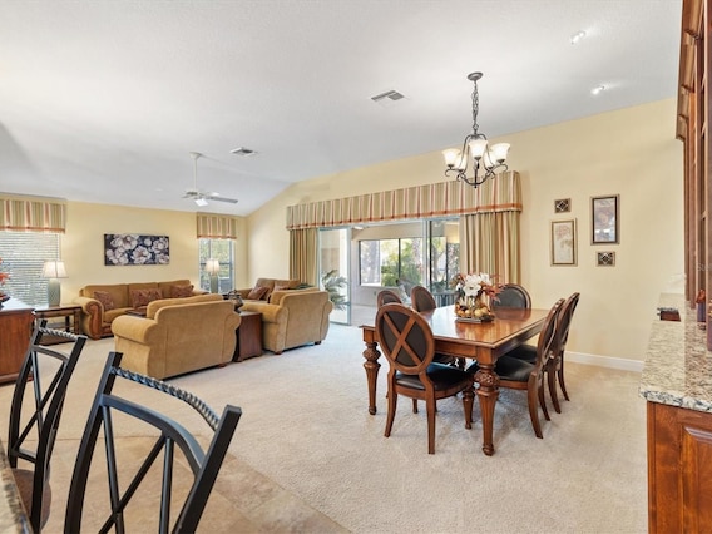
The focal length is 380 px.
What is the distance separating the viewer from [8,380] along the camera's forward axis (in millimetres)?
3750

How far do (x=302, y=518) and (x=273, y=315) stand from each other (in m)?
3.31

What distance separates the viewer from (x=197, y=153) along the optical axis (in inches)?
221

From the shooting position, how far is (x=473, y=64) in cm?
332

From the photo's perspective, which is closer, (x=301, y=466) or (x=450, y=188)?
(x=301, y=466)

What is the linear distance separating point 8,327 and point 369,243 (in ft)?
17.1

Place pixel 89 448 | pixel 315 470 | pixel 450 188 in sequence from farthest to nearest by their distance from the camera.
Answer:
pixel 450 188
pixel 315 470
pixel 89 448

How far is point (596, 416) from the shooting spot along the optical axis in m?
3.11

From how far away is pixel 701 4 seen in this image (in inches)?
73.7

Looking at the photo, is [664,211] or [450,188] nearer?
[664,211]

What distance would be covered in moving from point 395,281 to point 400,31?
180 inches

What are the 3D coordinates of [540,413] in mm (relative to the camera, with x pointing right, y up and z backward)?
(1491, -1183, -3178)

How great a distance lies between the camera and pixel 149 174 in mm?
6307

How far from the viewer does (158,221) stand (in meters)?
7.75

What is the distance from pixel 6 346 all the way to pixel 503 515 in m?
4.71

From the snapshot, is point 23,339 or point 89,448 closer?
point 89,448

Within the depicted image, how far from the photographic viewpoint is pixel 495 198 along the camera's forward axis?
5.17 m

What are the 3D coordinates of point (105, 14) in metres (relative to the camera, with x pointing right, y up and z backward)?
(-1.71, 1.73, -2.55)

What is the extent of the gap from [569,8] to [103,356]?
6.05 meters

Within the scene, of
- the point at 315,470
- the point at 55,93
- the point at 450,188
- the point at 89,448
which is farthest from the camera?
the point at 450,188

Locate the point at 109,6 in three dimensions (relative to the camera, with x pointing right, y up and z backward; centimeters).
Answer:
(-164, 173, -249)

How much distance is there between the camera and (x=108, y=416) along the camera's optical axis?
92 centimetres

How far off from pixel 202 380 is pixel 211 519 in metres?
2.33
